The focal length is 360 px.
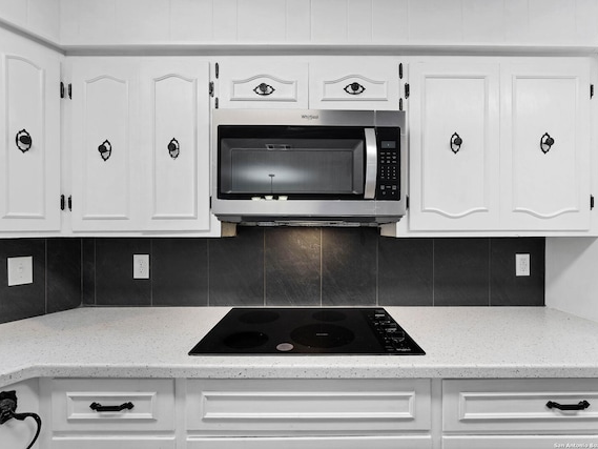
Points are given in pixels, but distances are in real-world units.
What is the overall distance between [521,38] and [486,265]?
3.41 ft

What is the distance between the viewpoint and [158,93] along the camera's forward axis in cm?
152

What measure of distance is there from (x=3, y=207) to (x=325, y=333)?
4.14ft

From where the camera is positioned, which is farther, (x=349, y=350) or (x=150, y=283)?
(x=150, y=283)

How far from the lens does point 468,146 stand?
149cm

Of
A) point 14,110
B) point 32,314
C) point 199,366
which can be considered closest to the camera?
point 199,366

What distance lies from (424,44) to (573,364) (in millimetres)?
1274

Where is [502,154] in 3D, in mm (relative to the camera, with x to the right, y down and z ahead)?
(845, -291, 1488)

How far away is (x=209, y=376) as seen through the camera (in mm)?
1127

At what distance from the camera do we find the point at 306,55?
1.52m

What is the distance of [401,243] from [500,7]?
109 centimetres

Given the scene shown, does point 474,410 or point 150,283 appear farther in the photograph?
point 150,283

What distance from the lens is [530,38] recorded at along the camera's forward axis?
4.83ft

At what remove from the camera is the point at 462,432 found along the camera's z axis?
1.14 metres

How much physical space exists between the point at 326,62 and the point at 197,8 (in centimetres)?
57

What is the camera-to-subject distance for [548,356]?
116cm

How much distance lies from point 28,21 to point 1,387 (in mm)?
1279

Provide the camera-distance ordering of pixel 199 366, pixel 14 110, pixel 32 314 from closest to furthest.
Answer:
1. pixel 199 366
2. pixel 14 110
3. pixel 32 314

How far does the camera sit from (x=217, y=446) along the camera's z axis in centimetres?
114

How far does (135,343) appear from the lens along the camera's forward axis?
1317 millimetres

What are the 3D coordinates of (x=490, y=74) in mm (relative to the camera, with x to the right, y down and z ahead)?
(794, -623, 1491)

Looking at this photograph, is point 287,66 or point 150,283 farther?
point 150,283

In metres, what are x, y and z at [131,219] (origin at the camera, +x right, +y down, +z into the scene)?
(-0.69, -0.02, 1.53)
